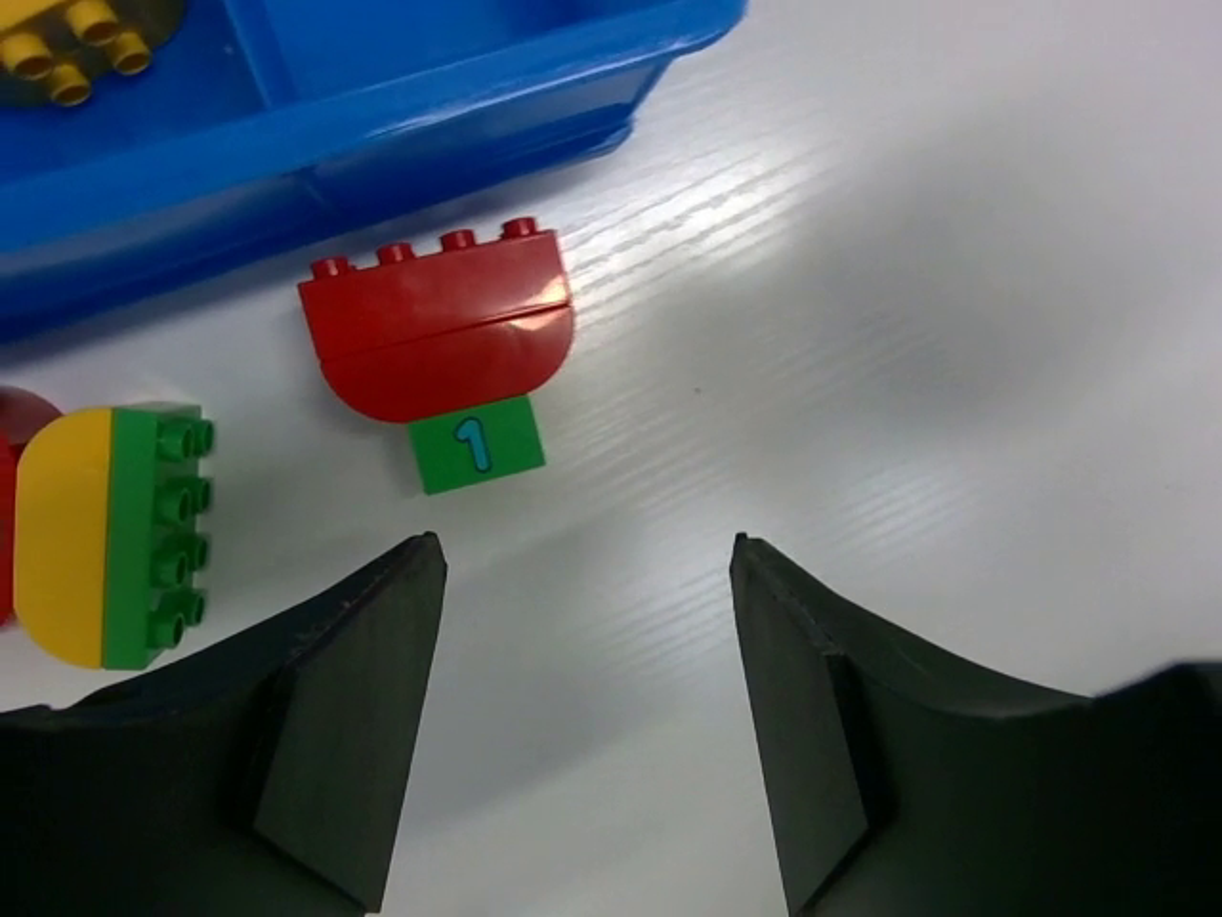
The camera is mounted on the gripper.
Seen from the camera, does reaching the green brick at 482,444 from its right put the hand between the green lego at 159,440 and the green brick at 482,444?
(1) yes
(2) no
2
If this photo were flipped vertically, top to bottom, would the green brick at 482,444 be on the left or right side of the green lego at 159,440?
(1) right
(2) left
1
